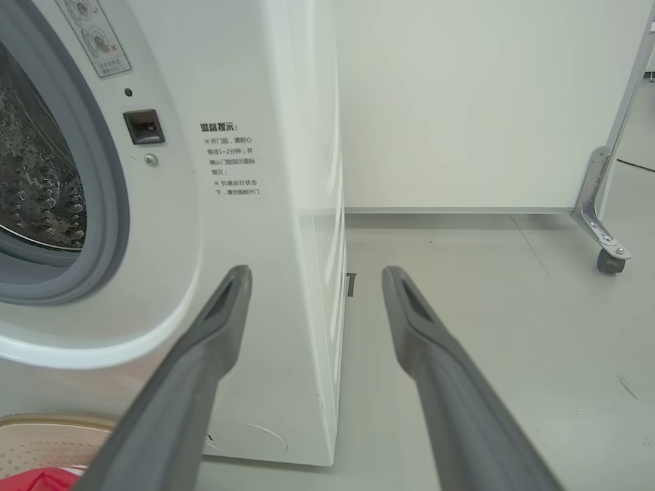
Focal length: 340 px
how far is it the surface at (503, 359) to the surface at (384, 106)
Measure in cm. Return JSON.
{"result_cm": 54.7}
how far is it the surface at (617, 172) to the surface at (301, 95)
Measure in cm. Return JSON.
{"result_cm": 134.6}
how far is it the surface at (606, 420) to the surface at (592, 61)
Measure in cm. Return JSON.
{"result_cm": 64.3}
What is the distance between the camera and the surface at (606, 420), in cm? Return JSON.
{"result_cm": 48.1}
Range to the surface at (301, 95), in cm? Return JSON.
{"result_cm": 21.4}
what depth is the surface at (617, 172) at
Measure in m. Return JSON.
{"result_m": 1.138}
